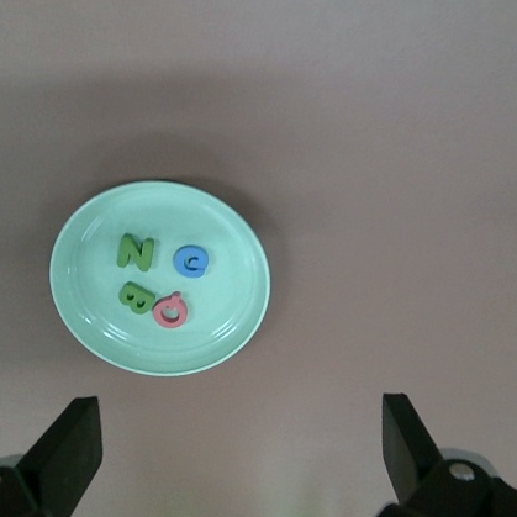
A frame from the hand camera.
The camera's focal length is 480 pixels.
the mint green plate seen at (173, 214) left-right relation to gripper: Left.
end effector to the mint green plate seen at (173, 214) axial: 27.6 cm.
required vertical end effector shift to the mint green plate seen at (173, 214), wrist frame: Up by 4.2 cm.
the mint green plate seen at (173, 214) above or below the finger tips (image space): Above.
